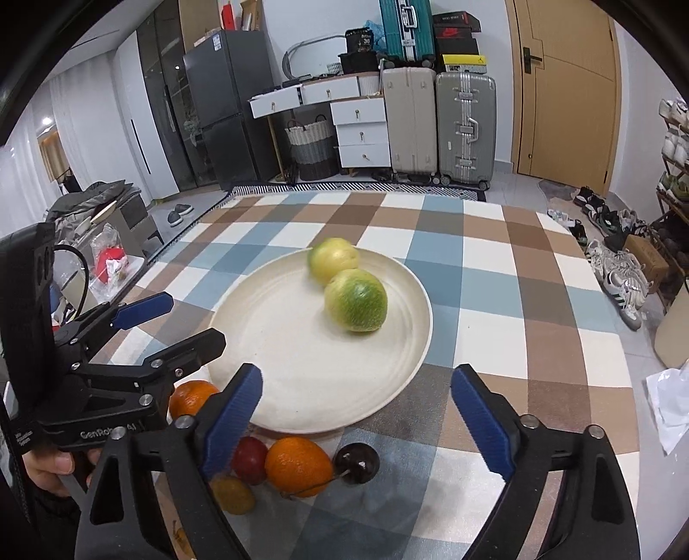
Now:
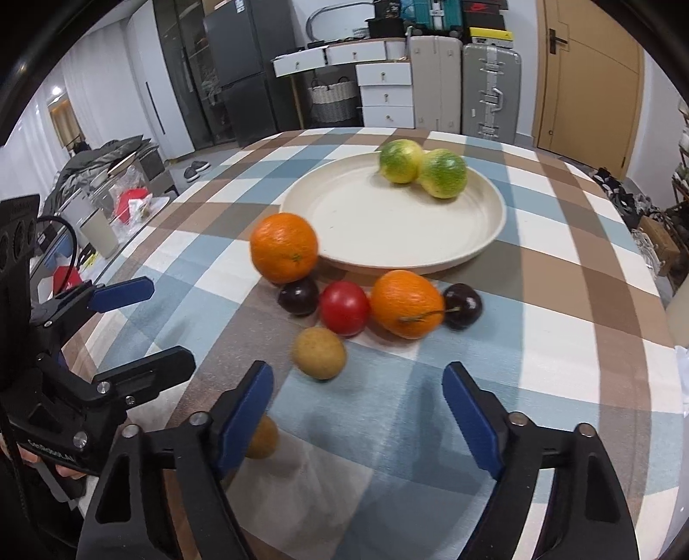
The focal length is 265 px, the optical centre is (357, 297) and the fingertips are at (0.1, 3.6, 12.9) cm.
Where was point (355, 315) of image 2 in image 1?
[257, 470]
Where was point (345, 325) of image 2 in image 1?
[251, 474]
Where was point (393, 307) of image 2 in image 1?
[281, 477]
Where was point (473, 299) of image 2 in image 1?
[367, 462]
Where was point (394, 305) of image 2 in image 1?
[281, 475]
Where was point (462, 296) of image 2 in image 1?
[354, 459]
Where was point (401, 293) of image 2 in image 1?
[287, 465]
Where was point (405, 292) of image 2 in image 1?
[291, 466]
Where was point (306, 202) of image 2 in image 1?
[238, 315]
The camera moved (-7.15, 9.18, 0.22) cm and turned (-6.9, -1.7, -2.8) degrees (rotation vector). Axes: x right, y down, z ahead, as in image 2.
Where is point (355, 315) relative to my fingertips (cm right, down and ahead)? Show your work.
Same point in image 1: (257, 470)
Lens distortion: too large to triangulate
Estimated depth ≈ 16.5 cm
Right of the camera = (x - centre x) * depth / focal length = (355 - 357) * 16.5 / 265 = -0.1 cm
Down from the camera = (y - centre y) * depth / focal length = (315 - 297) * 16.5 / 265 = 1.1 cm
Offset = (right, down, depth) - fingertips = (-0.1, 1.1, 16.5) - (0.1, 3.6, 12.9) = (-0.2, -2.5, 3.6) cm
Would the fingertips close on that exact spot? no
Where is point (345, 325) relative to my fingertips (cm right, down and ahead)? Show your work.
Same point in image 1: (251, 474)
Lens distortion: too large to triangulate
Estimated depth ≈ 16.7 cm
Right of the camera = (x - centre x) * depth / focal length = (345 - 357) * 16.7 / 265 = -0.8 cm
Down from the camera = (y - centre y) * depth / focal length = (325 - 297) * 16.7 / 265 = 1.8 cm
Offset = (right, down, depth) - fingertips = (-0.8, 1.8, 16.7) - (0.1, 3.6, 12.9) = (-0.9, -1.8, 3.8) cm
Would the fingertips close on that exact spot? no
